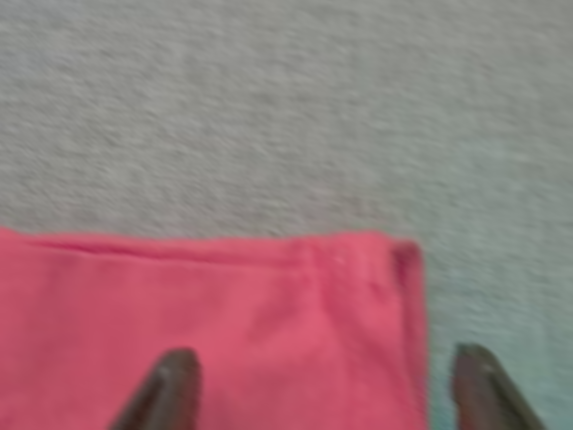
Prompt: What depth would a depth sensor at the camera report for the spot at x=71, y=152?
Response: 13.1 cm

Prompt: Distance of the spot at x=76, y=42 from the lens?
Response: 14.4 cm

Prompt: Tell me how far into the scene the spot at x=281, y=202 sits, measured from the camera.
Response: 12.6 cm

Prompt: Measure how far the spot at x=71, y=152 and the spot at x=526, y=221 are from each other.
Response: 9.3 cm

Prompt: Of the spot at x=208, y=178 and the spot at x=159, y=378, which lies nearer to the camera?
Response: the spot at x=159, y=378

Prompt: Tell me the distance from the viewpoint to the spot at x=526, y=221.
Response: 12.6 cm

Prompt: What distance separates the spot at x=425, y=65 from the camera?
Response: 14.4 cm

